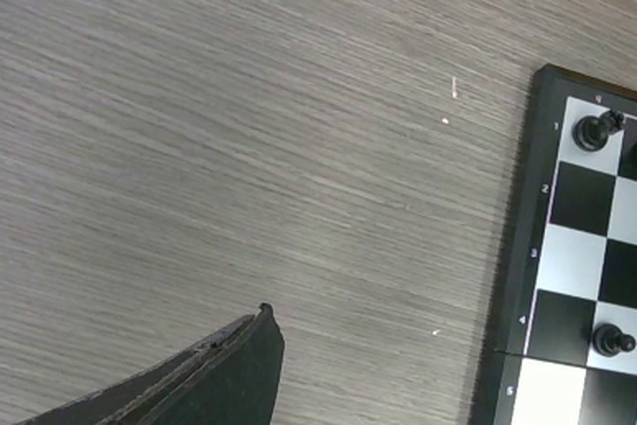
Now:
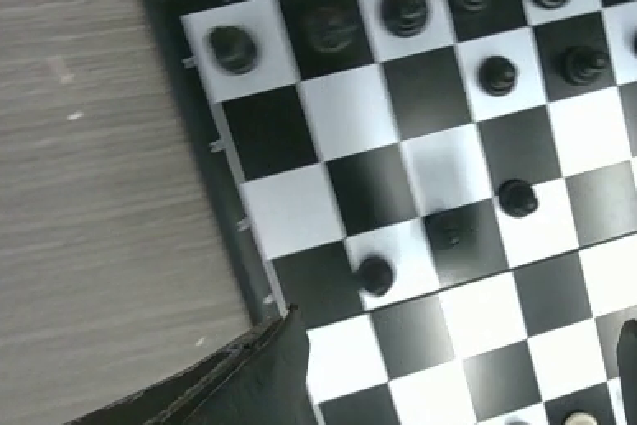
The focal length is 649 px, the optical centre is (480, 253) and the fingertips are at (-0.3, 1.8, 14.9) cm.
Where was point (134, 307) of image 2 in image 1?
[401, 277]
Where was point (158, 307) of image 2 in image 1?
[420, 287]
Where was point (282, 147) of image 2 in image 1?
[585, 213]
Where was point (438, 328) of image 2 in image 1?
[630, 408]
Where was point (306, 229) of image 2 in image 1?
[574, 280]
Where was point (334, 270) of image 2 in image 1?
[576, 322]
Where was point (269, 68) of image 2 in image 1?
[603, 156]
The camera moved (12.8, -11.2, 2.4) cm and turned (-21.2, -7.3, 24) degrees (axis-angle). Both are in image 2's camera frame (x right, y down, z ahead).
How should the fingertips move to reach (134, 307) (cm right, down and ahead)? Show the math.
Match in image 1: (401, 277)
Lens distortion: small
Without the rotation = (401, 277) rotated by (21.2, 7.3, -24) degrees = (446, 51)
Parallax in x = 446 − 134 = 312 px
Pixels from centre = 446 − 480 = -34 px
Depth = (focal length × move right − pixels from centre × move ahead) ÷ parallax = (649 × 12.8 − (-34) × 2.4) ÷ 312 = (8307.2 − (-81.6)) ÷ 312 = 8388.8 ÷ 312 = 26.9 cm
Right of the camera ≈ -14.5 cm
Down from the camera ≈ 2.2 cm
Offset = (right, down, depth) − fingertips = (-14.5, 2.2, 26.9) − (-0.3, 1.8, 14.9) = (-14.2, 0.4, 12.0) cm
Would the fingertips close on that exact spot? no
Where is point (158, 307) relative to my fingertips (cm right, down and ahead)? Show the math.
Match in image 1: (420, 287)
Lens distortion: small
Without the rotation = (420, 287) rotated by (21.2, 7.3, -24) degrees = (469, 52)
Parallax in x = 469 − 158 = 311 px
Pixels from centre = 469 − 480 = -11 px
Depth = (focal length × move right − pixels from centre × move ahead) ÷ parallax = (649 × 12.8 − (-11) × 2.4) ÷ 311 = (8307.2 − (-26.4)) ÷ 311 = 8333.6 ÷ 311 = 26.8 cm
Right of the camera = (x − centre x) × depth ÷ focal length = (158 − 480) × 26.8 ÷ 649 = -13.3 cm
Down from the camera = (y − centre y) × depth ÷ focal length = (307 − 253) × 26.8 ÷ 649 = 2.2 cm
Offset = (right, down, depth) − fingertips = (-13.3, 2.2, 26.8) − (-0.3, 1.8, 14.9) = (-13.0, 0.4, 11.9) cm
Would the fingertips close on that exact spot? no
